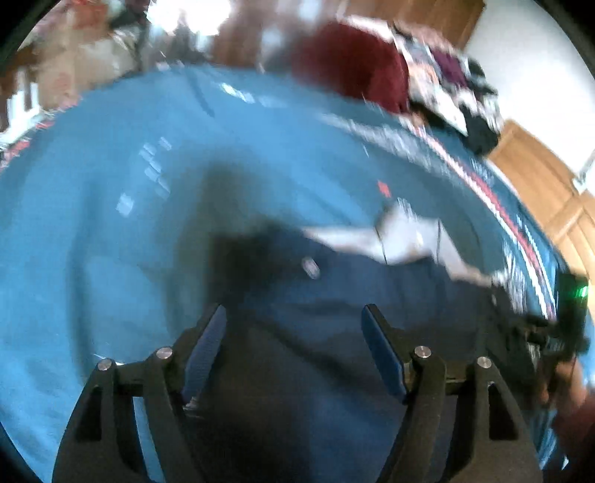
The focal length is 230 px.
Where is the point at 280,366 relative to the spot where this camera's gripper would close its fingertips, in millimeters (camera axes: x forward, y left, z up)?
(15, 10, -48)

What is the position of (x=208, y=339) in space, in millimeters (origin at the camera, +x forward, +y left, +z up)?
(86, 37, -38)

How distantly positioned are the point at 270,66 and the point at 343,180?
1.221 meters

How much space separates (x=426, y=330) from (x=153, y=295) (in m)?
0.259

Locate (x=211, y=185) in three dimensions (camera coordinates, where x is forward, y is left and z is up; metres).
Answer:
(0.231, 0.093, 0.069)

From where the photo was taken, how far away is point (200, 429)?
9.9 centimetres

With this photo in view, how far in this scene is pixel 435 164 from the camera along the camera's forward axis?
2.097ft

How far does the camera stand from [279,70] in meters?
1.031

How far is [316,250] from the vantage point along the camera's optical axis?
8.70 inches

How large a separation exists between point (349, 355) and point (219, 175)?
0.749 ft

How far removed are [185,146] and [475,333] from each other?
17.62 inches

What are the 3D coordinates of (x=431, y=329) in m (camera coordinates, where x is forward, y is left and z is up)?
(0.207, -0.148, -0.088)

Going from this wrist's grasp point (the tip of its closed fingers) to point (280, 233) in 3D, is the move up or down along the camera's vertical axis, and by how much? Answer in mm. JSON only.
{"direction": "up", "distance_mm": 50}

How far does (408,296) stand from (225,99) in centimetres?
49.9

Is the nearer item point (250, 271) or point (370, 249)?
point (250, 271)

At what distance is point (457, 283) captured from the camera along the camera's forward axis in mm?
256

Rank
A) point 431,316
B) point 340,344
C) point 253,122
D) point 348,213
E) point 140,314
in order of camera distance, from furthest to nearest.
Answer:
point 253,122 → point 348,213 → point 431,316 → point 340,344 → point 140,314

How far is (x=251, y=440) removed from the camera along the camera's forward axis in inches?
4.11

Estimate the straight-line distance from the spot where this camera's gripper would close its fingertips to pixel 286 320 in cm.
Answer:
4.4

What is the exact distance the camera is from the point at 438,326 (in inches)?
8.29

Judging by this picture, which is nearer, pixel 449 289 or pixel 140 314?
pixel 140 314

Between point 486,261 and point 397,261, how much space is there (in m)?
0.313

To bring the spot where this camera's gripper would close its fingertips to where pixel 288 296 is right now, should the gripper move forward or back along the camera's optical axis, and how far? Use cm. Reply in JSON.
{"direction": "forward", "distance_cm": 5.3}

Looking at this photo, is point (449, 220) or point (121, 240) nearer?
point (121, 240)

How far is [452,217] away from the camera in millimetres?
408

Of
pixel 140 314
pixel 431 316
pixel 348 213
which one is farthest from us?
pixel 348 213

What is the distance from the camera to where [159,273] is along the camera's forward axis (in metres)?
0.157
